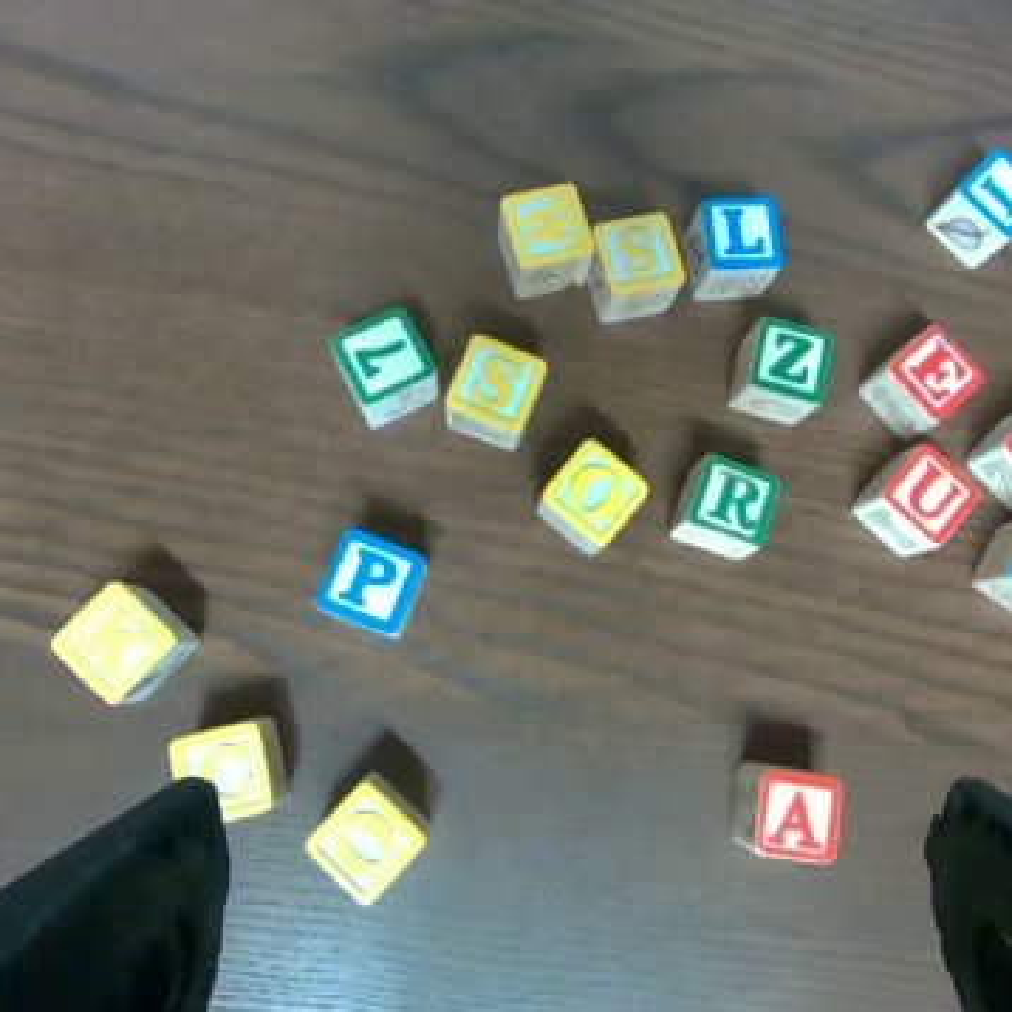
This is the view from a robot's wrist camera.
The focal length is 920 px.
the yellow block at (230, 753) depth (from camera)	30.5cm
the yellow-framed block at (595, 496) depth (from camera)	33.5cm
the yellow-framed block at (595, 496) width across	3.0cm
